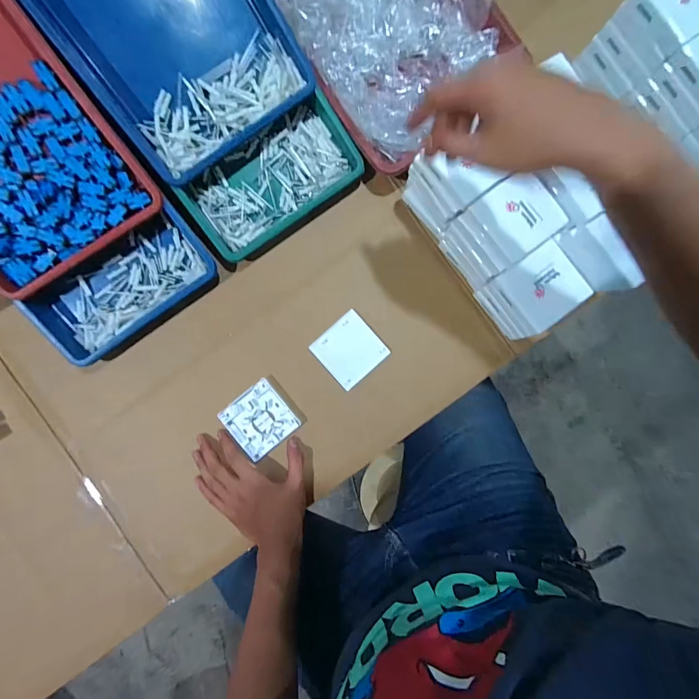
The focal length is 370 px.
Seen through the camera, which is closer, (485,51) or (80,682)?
(485,51)

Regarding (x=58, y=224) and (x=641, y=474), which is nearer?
(x=58, y=224)

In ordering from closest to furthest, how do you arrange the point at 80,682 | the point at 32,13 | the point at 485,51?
1. the point at 32,13
2. the point at 485,51
3. the point at 80,682

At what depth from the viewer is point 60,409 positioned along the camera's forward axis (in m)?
0.537

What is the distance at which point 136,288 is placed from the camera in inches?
20.62

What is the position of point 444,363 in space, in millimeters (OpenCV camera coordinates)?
(156, 23, 601)

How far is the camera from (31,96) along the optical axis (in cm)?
43.0

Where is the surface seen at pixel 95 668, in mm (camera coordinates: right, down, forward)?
(-813, 1021, 1181)

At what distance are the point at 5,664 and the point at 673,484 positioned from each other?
71.78 inches

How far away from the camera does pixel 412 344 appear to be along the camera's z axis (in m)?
0.611

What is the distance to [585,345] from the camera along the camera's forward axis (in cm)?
129.0

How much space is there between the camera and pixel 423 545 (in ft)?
1.604

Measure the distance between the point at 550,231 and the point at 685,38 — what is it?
0.826ft

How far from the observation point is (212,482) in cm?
51.2

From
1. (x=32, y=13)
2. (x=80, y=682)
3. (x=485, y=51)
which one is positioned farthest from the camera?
(x=80, y=682)

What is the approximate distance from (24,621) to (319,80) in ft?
3.486

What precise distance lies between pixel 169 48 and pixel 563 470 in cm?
158.3

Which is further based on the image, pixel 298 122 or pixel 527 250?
pixel 298 122

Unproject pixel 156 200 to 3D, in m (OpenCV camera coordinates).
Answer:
(-0.249, -0.193, 0.476)

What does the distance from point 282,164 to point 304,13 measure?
0.200 metres

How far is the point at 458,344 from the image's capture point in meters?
0.590

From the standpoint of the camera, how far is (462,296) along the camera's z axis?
556 mm

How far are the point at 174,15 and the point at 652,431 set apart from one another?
164.9 centimetres
